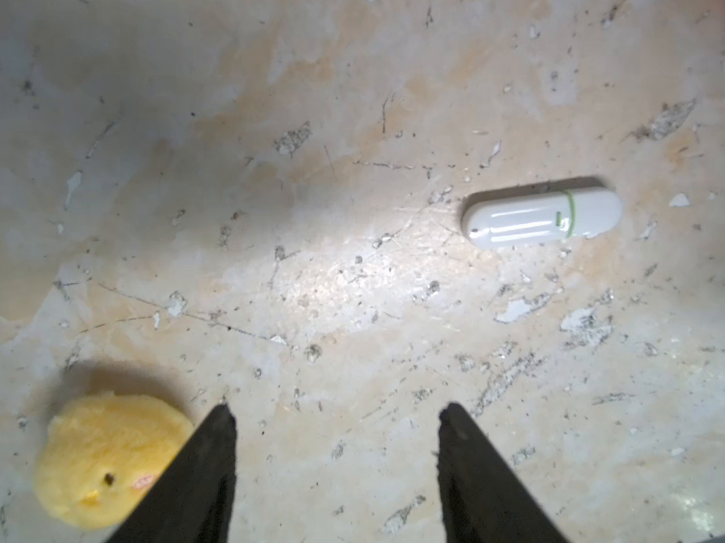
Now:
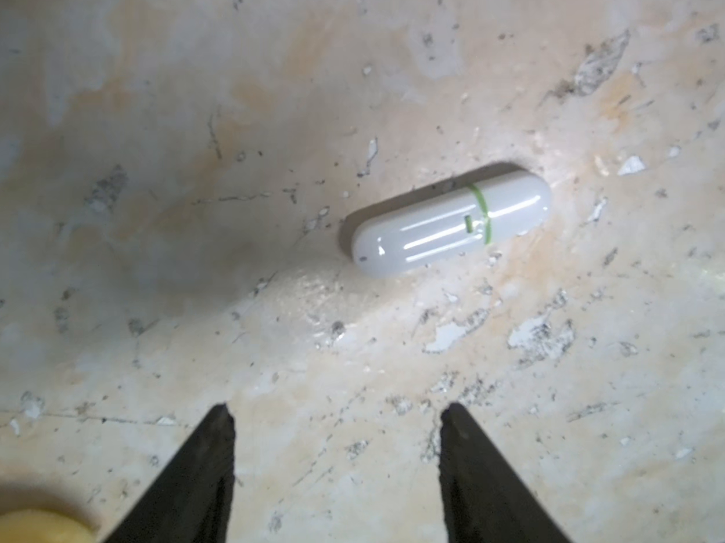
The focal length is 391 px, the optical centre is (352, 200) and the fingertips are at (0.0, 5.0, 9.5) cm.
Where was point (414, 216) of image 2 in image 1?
[517, 206]
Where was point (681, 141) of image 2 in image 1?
[718, 189]
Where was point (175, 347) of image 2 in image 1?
[304, 276]
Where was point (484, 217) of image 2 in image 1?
[571, 216]
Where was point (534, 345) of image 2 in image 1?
[580, 332]
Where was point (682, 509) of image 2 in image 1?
[668, 503]
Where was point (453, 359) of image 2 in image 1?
[515, 331]
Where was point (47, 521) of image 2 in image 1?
[163, 406]
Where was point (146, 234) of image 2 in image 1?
[311, 179]
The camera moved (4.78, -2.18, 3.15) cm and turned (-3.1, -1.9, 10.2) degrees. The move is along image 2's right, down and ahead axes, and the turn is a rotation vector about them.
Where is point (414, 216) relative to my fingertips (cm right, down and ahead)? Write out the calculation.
Match in image 1: (517, 206)
Lens distortion: small
Without the rotation = (517, 206) rotated by (3.1, 1.9, -10.2) degrees = (529, 154)
Shift in x = 529 − 414 = 115 px
Pixels from centre = 529 − 352 = 177 px
Depth = (focal length × move right − pixels from centre × move ahead) ÷ shift = (391 × 4.78 − 177 × 3.15) ÷ 115 = (1868.98 − 557.55) ÷ 115 = 1311.43 ÷ 115 = 11.4 cm
Right of the camera = (x − centre x) × depth ÷ focal length = (414 − 352) × 11.4 ÷ 391 = 1.8 cm
Down from the camera = (y − centre y) × depth ÷ focal length = (216 − 200) × 11.4 ÷ 391 = 0.5 cm
Offset = (right, down, depth) − fingertips = (1.8, 0.5, 11.4) − (0.0, 5.0, 9.5) = (1.8, -4.5, 1.9) cm
Is that point where the fingertips would close? no
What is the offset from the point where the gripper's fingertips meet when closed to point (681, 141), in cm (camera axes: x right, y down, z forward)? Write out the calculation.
Match in image 1: (718, 189)
Lens distortion: small
Without the rotation = (718, 189) rotated by (3.1, 1.9, -10.2) degrees = (736, 99)
Shift in x = 736 − 681 = 55 px
Pixels from centre = 736 − 352 = 384 px
Depth = (focal length × move right − pixels from centre × move ahead) ÷ shift = (391 × 4.78 − 384 × 3.15) ÷ 55 = (1868.98 − 1209.6) ÷ 55 = 659.38 ÷ 55 = 12.0 cm
Right of the camera ≈ 10.2 cm
Down from the camera ≈ -1.7 cm
Offset = (right, down, depth) − fingertips = (10.2, -1.7, 12.0) − (0.0, 5.0, 9.5) = (10.2, -6.7, 2.5) cm
Is that point where the fingertips would close? no
